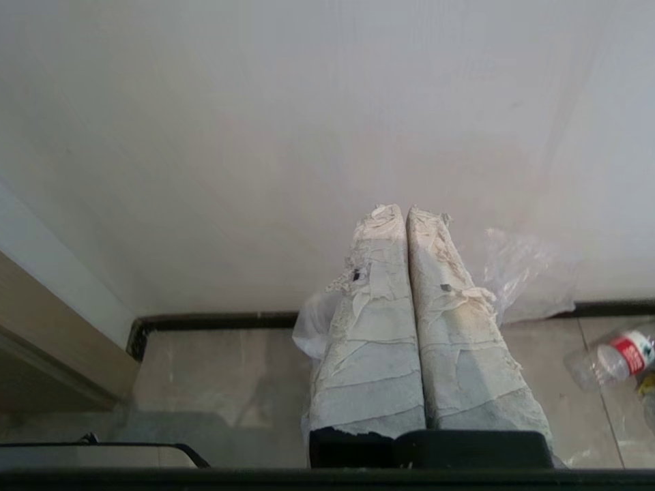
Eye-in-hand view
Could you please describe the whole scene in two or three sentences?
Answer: The view looks down at a tiled floor beside a plain pale wall with a dark strip along its base. Two gripper fingers wrapped in worn, whitish material reach out from the bottom of the picture. Some clear plastic film and a plastic bottle lie on the floor, and there is a wood-toned surface at the left.
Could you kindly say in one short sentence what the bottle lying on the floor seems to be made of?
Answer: It seems to be made of clear plastic.
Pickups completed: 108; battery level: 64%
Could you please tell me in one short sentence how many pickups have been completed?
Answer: 108 pickups have been completed.
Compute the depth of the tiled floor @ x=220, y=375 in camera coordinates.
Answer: 829 millimetres
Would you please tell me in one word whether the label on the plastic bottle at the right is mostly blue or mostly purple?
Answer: Red
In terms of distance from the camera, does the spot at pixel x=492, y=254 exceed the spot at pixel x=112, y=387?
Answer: No
